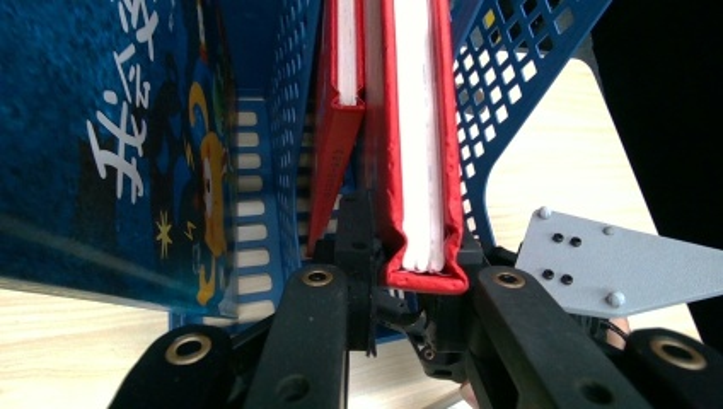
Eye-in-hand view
Guess how far pixel (491, 181) is from the lens. Answer in centimeters. Format: JSON
Answer: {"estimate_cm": 44.7}
ok so pixel (500, 292) and pixel (176, 104), which one is further away from the camera in this shot
Format: JSON
Answer: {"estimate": "pixel (176, 104)"}
Pixel (203, 50) vs pixel (118, 268), which is nearer the lens? Format: JSON
Answer: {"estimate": "pixel (118, 268)"}
I'm wondering how far pixel (536, 331) is from pixel (348, 236). Answer in centimeters. Format: JSON
Answer: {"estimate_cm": 4.3}
which is deeper pixel (536, 331) or pixel (348, 236)
Format: JSON
Answer: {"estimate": "pixel (348, 236)"}
